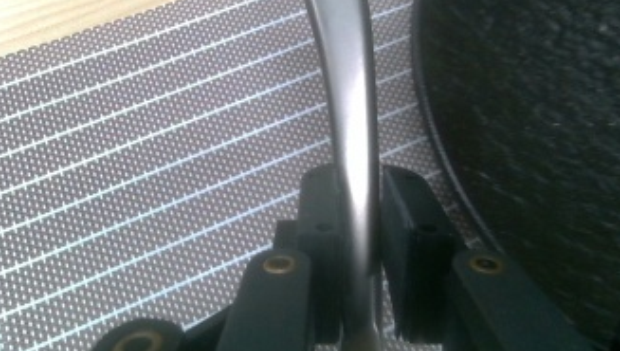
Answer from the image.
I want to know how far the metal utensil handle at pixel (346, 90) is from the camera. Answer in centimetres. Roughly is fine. The metal utensil handle at pixel (346, 90) lies at roughly 10 cm from the camera.
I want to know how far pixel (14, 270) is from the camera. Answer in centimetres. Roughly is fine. Pixel (14, 270) lies at roughly 13 cm from the camera.
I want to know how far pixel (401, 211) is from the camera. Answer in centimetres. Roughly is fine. Pixel (401, 211) lies at roughly 8 cm from the camera.
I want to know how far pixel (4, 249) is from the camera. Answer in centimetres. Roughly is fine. Pixel (4, 249) lies at roughly 13 cm from the camera.
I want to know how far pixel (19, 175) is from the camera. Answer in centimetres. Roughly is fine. Pixel (19, 175) lies at roughly 14 cm from the camera.
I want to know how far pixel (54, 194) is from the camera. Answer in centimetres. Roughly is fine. Pixel (54, 194) lies at roughly 14 cm from the camera.
